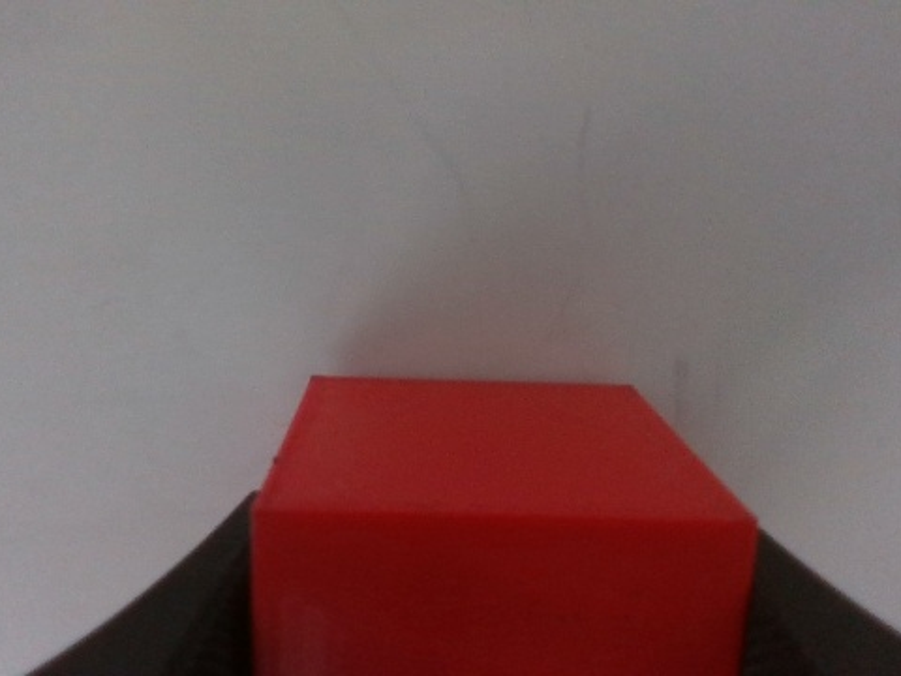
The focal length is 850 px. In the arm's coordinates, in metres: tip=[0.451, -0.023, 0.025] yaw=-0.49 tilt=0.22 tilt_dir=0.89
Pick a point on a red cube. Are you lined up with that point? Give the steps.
Red cube: at (503, 526)
Spot straight below the gripper: (467, 571)
Offset right in the picture ≈ 0.001 m
Offset up in the picture ≈ 0.019 m
Picture right, in the arm's axes = (cos(yaw), sin(yaw)) = (cos(-0.49), sin(-0.49)) = (0.882, -0.471)
Picture up, in the arm's axes = (-sin(yaw), cos(yaw)) = (0.471, 0.882)
Move = offset right · picture right + offset up · picture up = 0.001 · (0.882, -0.471) + 0.019 · (0.471, 0.882) = (0.010, 0.016) m
Goal = tip + move = (0.451, -0.023) + (0.010, 0.016) = (0.461, -0.007) m
Length of the move = √(0.010² + 0.016²) = 0.019 m
Lined up (within 0.02 m)? 0.019 < 0.02, so yes
